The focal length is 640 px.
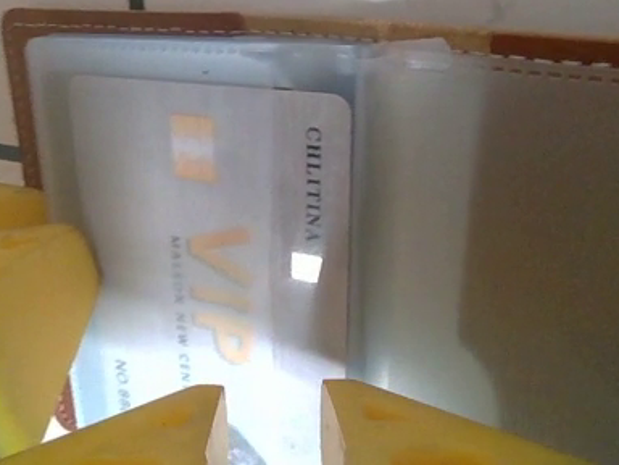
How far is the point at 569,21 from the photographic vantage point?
0.08 m

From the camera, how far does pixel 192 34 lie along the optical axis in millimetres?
106

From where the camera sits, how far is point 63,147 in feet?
0.38

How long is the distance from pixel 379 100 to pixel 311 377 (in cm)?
4.7

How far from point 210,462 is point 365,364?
0.121ft

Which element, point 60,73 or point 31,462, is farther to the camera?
point 60,73

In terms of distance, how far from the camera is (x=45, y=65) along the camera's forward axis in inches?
4.36

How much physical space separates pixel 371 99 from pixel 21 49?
0.08m

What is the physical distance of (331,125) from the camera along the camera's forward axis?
8.9 centimetres

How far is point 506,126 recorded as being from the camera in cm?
8.5

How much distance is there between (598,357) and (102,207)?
3.31 inches

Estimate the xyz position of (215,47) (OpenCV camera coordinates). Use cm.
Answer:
(-1.4, -2.8, 9.4)

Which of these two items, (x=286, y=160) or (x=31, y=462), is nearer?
(x=31, y=462)

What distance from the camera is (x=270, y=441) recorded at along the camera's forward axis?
11.9cm

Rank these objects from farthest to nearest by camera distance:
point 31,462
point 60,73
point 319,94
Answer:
point 60,73
point 319,94
point 31,462

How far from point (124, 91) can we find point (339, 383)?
0.190 feet

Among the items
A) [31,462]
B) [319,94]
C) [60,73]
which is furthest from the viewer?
[60,73]

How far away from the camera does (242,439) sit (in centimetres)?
12.2

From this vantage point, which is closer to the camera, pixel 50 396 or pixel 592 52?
pixel 592 52

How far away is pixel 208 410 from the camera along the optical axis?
0.08 m

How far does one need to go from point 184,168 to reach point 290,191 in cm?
1.9

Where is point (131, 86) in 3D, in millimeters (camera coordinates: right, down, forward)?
(-30, -24, 102)

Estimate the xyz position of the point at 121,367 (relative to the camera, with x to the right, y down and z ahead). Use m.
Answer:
(-0.038, 0.027, 0.128)
